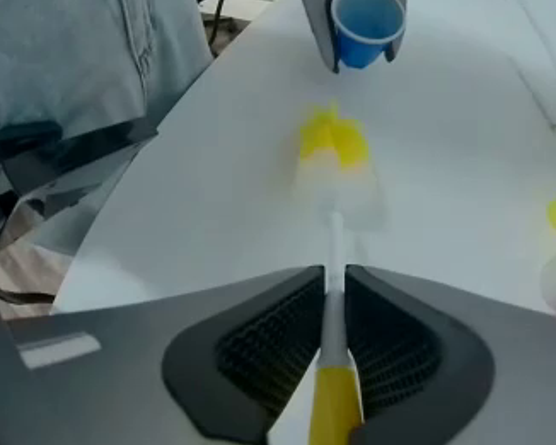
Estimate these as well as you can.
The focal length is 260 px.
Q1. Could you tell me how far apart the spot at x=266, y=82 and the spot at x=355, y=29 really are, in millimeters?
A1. ~129 millimeters

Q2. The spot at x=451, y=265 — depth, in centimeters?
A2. ~21.3 centimeters

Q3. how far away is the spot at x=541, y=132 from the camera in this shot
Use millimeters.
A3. ~235 millimeters

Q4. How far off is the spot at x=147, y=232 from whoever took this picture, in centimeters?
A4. ~24.7 centimeters

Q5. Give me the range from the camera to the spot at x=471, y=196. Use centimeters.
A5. ~22.7 centimeters

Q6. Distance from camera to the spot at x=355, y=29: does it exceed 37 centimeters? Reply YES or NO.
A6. NO

